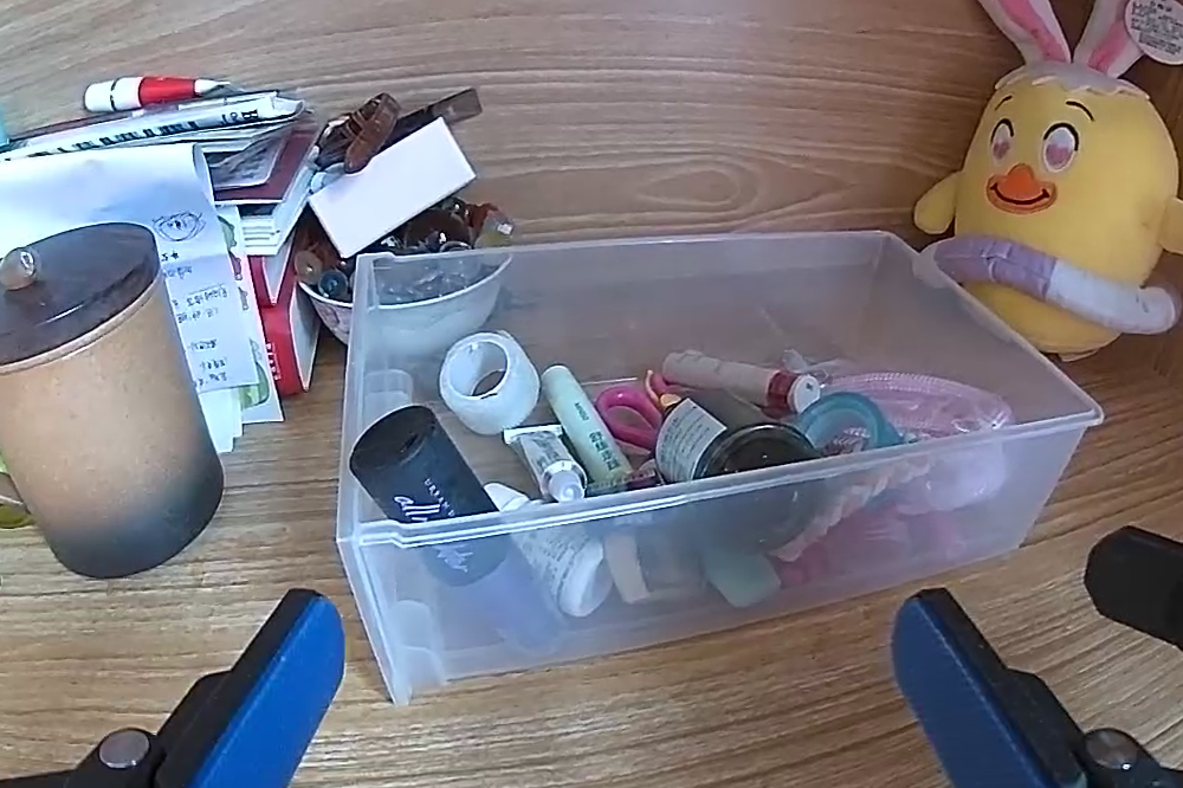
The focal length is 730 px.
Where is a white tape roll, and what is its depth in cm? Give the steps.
Location: (491, 380)
Opposite edges: (466, 338), (509, 428)
Apparent size = sqrt((509 - 466)^2 + (428 - 338)^2) = 100 px
Actual size: about 4.4 cm
Distance from the camera = focal length * actual size / apparent size = 730 * 4.4 / 100 = 32.1 cm
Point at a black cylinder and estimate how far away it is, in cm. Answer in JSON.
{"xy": [420, 475], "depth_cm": 17.2}
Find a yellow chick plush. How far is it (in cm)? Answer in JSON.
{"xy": [1059, 202], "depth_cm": 33.6}
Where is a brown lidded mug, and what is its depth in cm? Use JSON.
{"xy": [83, 392], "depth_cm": 18.7}
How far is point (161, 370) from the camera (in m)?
0.217
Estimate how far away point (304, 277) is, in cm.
31.3
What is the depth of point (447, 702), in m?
0.209
